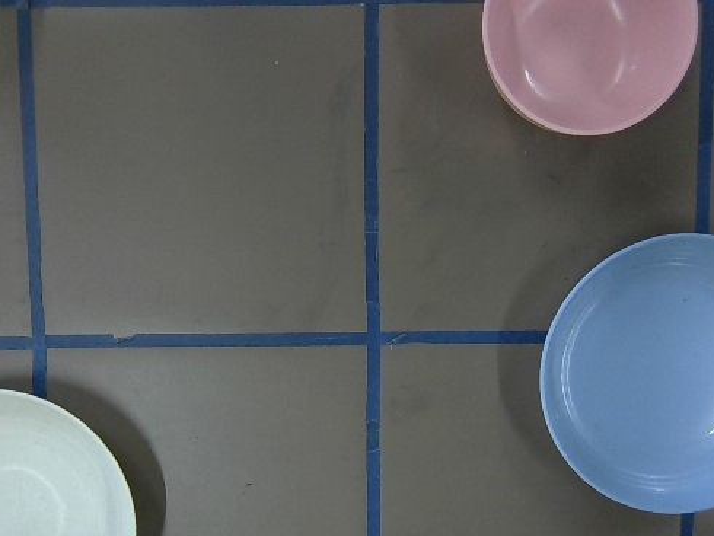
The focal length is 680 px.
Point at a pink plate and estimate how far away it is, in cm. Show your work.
Location: (580, 66)
Edge pixels: (490, 67), (687, 67)
Apparent size = 687 - 490 = 197 px
True size ~ 12.4 cm
Depth = focal length * true size / apparent size = 680 * 12.4 / 197 = 42.8 cm
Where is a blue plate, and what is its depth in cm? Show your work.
Location: (678, 363)
Edge pixels: (678, 235), (678, 511)
Apparent size = 511 - 235 = 276 px
True size ~ 19.9 cm
Depth = focal length * true size / apparent size = 680 * 19.9 / 276 = 49.0 cm
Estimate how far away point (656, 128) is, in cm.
48.3
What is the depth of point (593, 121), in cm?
45.2
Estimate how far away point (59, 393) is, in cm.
50.4
